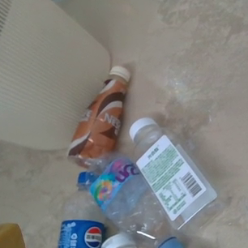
What's the orange-brown bottle at (99, 121)'s width?
Just about 5.4 centimetres.
